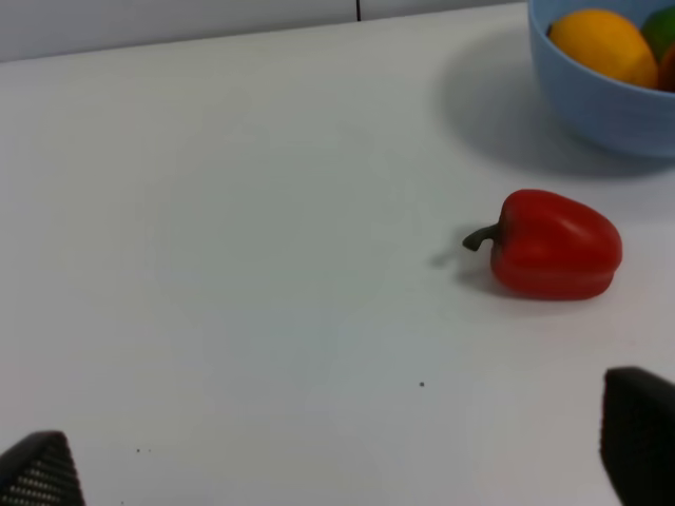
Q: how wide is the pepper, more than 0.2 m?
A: no
